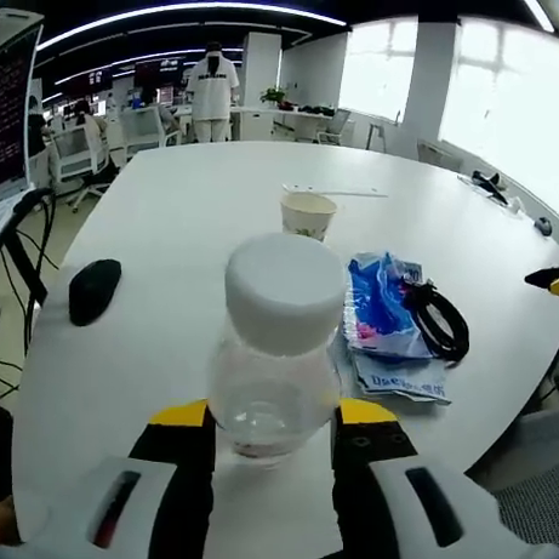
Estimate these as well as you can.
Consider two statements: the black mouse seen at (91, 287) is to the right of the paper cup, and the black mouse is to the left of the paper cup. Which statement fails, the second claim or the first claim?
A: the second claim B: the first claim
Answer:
B
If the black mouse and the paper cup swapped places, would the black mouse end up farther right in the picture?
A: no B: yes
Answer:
B
